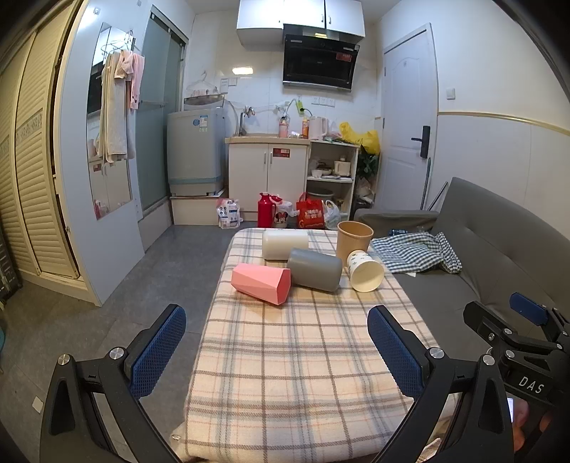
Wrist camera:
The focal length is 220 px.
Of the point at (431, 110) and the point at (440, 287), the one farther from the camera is the point at (431, 110).
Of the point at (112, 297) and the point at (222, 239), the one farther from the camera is the point at (222, 239).
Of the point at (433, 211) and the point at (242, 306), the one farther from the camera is the point at (433, 211).
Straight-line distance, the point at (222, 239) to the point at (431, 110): 76.8 in.
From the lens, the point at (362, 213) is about 44.2 in away.
